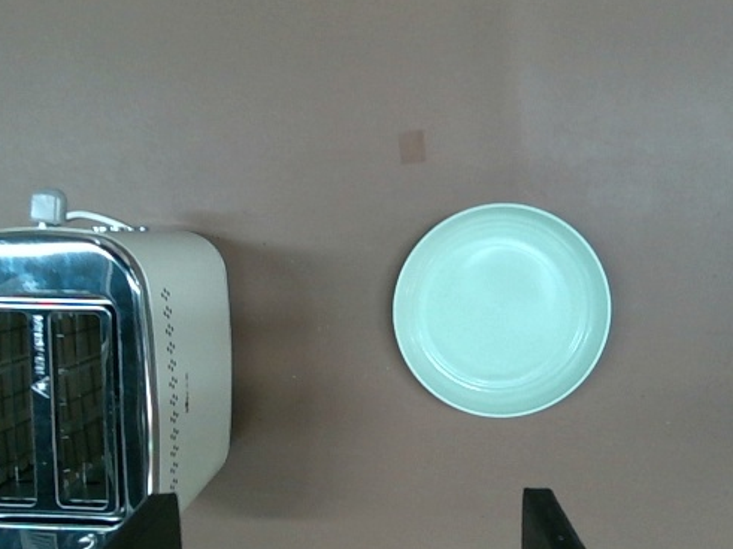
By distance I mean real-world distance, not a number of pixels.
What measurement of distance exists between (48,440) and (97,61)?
1.185 ft

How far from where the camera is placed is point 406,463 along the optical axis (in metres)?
0.570

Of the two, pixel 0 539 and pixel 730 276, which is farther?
pixel 730 276

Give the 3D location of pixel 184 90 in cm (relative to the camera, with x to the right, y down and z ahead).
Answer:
(-17.4, -17.6, 56.3)

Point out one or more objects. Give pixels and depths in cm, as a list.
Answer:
- toaster [81,391]: 41.8 cm
- mint-green plate [500,312]: 54.2 cm

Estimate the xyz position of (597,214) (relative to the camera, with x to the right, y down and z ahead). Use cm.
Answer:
(21.7, -5.7, 53.3)

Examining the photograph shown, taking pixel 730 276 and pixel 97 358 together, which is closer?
pixel 97 358

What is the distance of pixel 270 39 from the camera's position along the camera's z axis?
0.551m

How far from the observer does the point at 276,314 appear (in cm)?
57.1

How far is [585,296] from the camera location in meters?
0.526

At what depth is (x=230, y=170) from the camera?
1.851 ft

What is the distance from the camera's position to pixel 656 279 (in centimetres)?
53.3

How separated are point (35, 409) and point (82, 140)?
0.286 metres

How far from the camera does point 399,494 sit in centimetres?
57.4

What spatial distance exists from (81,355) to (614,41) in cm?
51.9

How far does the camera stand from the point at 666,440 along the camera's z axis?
1.782 ft

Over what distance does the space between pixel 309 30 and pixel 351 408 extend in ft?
1.193
